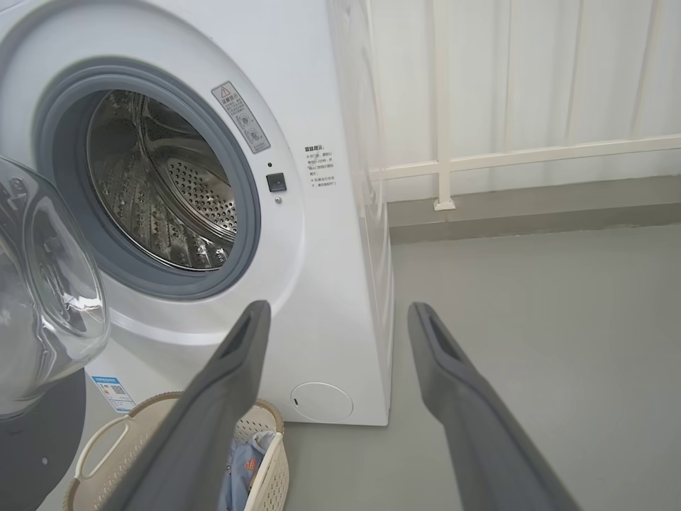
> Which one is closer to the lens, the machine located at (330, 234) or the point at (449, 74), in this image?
machine located at (330, 234)
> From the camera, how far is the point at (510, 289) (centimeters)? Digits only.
95.7
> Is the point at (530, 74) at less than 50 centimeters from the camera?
No
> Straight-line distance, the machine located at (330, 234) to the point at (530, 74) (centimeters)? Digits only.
110.4
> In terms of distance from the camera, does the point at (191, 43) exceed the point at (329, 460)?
No
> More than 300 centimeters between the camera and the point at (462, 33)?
No
